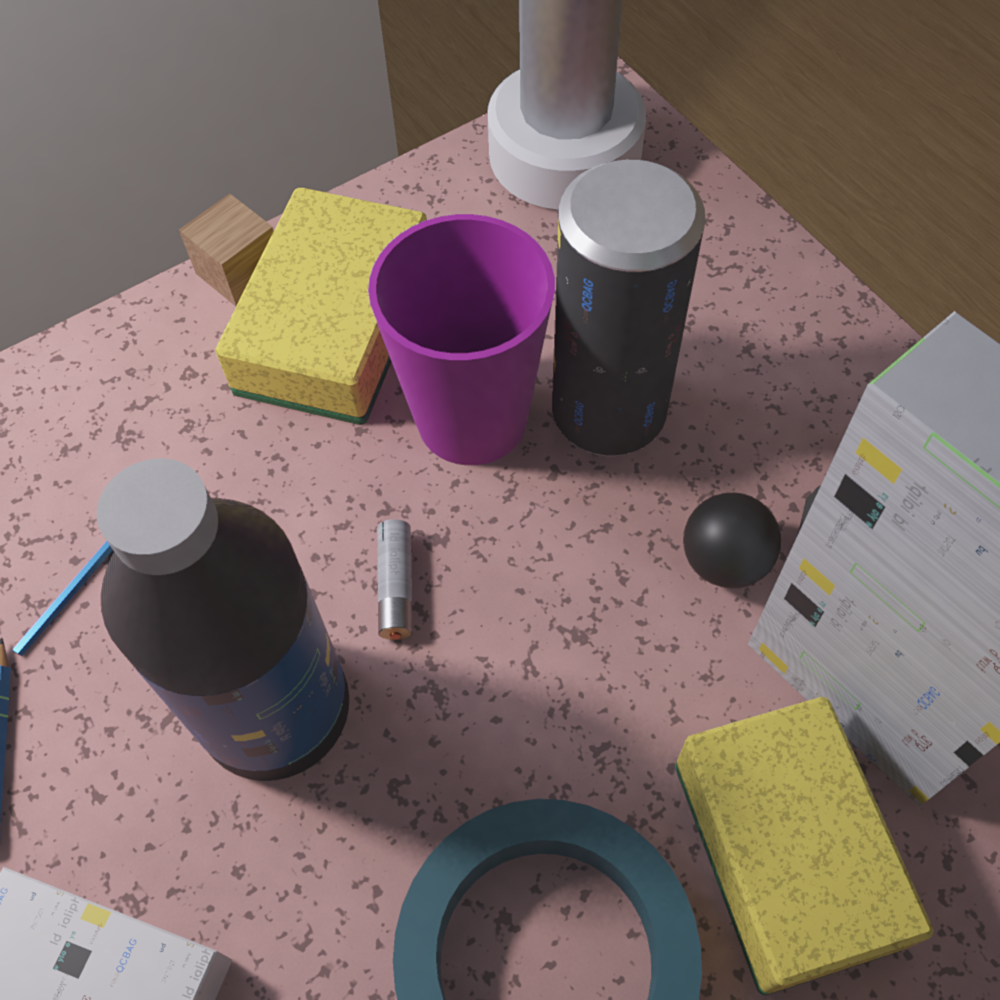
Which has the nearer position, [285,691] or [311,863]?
[285,691]

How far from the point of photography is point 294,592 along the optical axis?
0.348 meters

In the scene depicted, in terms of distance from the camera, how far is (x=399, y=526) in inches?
18.76

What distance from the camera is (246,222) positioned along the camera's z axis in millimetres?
538

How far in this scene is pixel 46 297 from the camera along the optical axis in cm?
95.0

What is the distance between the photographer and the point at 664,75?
181.9 cm

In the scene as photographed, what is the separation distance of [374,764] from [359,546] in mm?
97

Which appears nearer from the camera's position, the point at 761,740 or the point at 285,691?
the point at 285,691

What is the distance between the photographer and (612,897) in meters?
0.415

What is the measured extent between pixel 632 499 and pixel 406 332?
0.404 ft

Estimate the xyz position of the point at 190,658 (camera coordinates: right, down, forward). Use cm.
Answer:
(-9.2, 4.7, 33.2)

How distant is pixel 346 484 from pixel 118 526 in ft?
0.666

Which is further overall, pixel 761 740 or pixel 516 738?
pixel 516 738

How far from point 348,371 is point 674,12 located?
64.56 inches

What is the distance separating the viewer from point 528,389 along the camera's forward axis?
46.9 centimetres

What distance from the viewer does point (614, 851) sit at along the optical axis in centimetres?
39.9

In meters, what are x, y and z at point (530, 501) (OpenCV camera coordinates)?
(0.014, 0.001, 0.497)
